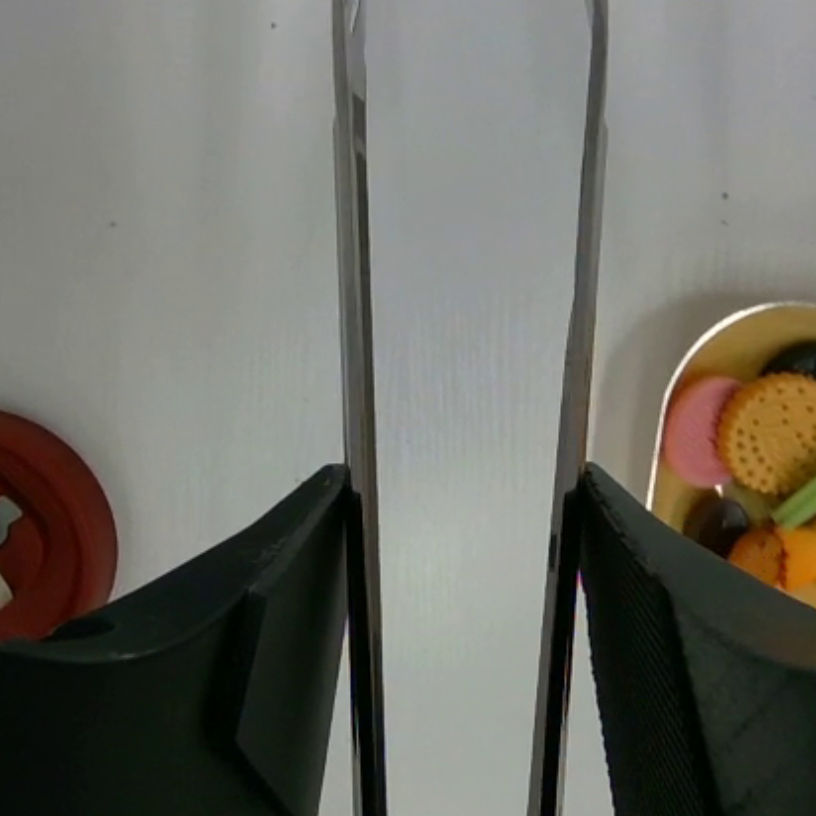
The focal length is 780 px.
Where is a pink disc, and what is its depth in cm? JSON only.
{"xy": [690, 446], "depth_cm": 29.9}
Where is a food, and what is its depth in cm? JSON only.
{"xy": [783, 430], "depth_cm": 29.4}
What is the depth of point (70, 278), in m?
0.31
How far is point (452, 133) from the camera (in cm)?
30.4
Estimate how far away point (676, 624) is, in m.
0.08
